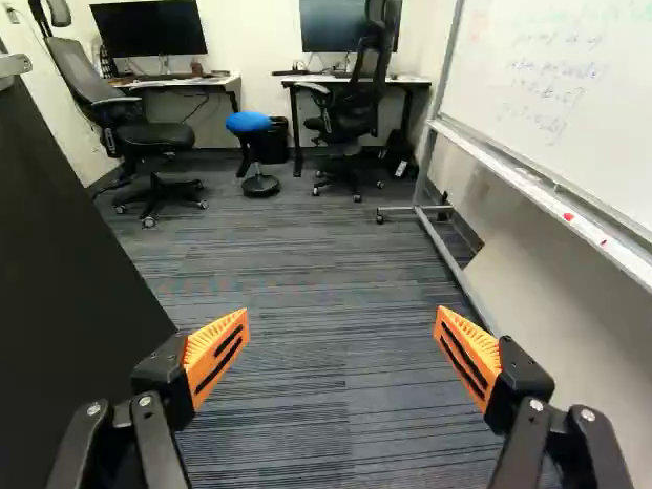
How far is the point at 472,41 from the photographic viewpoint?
1.066m

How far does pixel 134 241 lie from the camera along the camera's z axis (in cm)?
165.5

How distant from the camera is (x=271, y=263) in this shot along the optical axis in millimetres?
1475

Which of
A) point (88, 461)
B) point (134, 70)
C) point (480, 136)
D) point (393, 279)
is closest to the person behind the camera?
point (88, 461)

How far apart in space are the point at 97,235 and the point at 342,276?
1.025 meters

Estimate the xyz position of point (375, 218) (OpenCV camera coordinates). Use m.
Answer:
(0.365, -0.193, 1.853)

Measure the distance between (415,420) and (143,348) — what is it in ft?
2.908

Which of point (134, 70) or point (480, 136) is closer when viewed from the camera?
point (480, 136)

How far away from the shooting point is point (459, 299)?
4.029 feet

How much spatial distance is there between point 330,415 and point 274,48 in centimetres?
284.0

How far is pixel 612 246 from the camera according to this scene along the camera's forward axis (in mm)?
504

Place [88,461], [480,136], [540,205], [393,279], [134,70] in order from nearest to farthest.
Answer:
[88,461] → [540,205] → [480,136] → [393,279] → [134,70]

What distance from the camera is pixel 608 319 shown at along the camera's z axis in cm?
63.6

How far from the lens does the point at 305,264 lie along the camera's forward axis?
57.61 inches

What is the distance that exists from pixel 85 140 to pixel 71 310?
8.568 ft

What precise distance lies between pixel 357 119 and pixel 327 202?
64.3cm

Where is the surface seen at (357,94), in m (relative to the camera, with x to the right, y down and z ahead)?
(0.206, -0.982, 1.673)

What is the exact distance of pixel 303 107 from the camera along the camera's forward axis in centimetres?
264.5

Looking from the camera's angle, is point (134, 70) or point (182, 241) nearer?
point (182, 241)

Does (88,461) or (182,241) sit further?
(182,241)

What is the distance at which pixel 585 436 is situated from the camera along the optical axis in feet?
0.264

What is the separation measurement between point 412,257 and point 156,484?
1533 millimetres

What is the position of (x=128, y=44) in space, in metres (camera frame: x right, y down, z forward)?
(-1.584, -1.606, 2.075)
